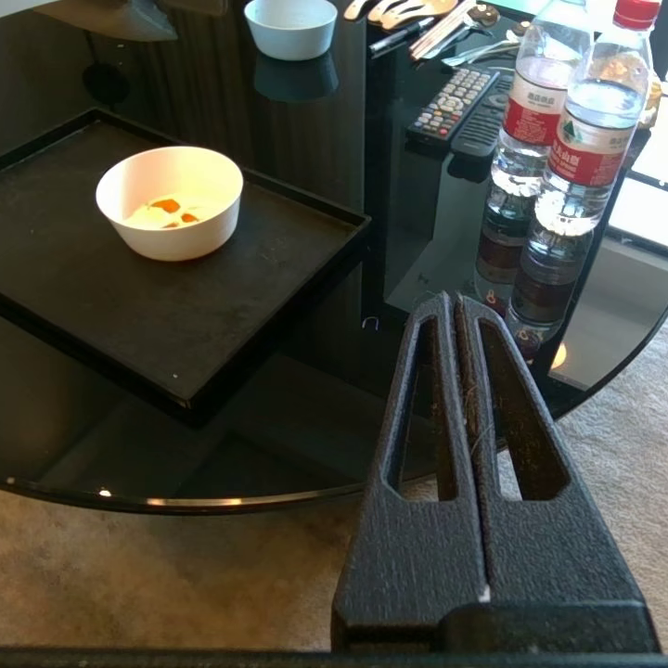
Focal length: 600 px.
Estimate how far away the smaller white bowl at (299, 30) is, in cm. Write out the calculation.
Real size ≈ 10.5 cm
Edges: (250, 30), (333, 30)
Size in the image = 333 − 250 = 83 px
Distance from the camera = focal length × real size ÷ size in the image = 600 × 10.5 ÷ 83 = 75.9 cm
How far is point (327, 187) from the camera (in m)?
0.60
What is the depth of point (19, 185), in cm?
55.9
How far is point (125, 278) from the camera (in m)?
0.49
